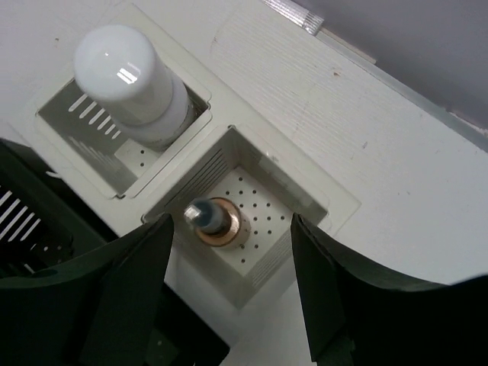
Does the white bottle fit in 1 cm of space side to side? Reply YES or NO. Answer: NO
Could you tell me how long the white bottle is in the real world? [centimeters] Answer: 6.3
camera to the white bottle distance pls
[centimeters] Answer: 12.0
